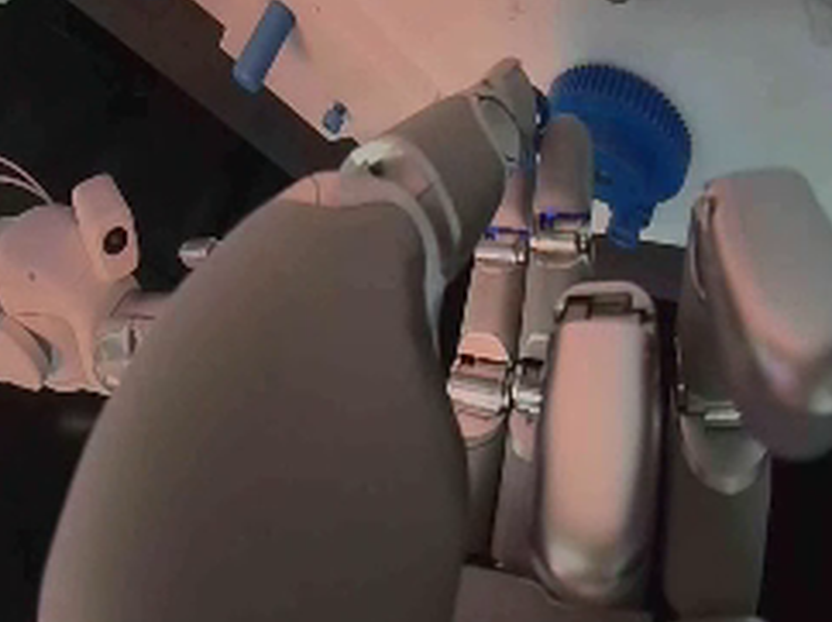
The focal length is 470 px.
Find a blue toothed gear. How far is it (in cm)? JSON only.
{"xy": [644, 149], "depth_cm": 15.3}
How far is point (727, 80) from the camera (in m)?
0.120
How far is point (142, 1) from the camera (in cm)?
37.4
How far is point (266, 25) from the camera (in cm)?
21.5
